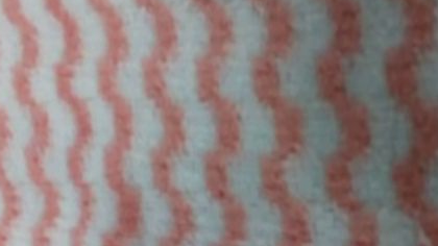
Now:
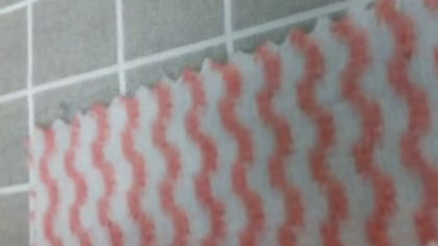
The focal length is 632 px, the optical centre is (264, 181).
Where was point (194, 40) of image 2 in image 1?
out of view
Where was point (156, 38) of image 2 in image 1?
out of view
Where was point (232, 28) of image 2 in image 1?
out of view
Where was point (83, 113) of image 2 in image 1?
out of view
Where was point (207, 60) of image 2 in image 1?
out of view
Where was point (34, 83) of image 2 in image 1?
out of view
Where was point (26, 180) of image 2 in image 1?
out of view
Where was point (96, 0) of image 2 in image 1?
out of view
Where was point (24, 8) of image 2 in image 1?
out of view
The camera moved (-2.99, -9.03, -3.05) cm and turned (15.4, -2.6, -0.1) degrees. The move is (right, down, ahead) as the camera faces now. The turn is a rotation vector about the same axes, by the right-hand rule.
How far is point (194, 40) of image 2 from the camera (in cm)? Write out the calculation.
Match in image 1: out of view, so can't triangulate
Depth ≈ 22.3 cm
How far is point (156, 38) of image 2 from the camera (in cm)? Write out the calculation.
Match in image 1: out of view, so can't triangulate
Depth ≈ 23.1 cm
